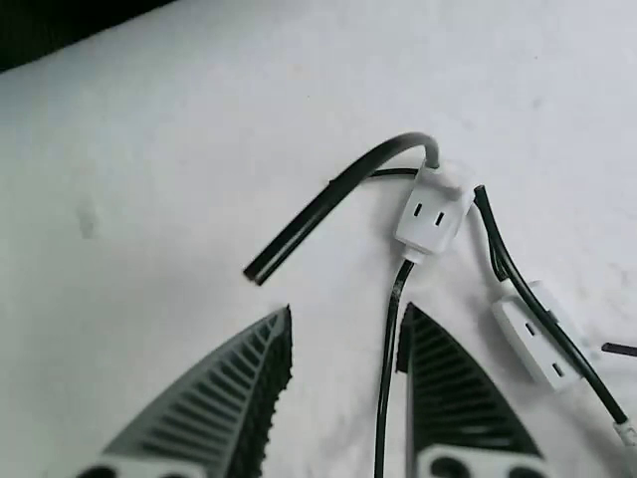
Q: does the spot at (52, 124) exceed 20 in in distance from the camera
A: no
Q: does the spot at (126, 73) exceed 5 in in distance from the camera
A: yes
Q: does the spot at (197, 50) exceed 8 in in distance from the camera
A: yes
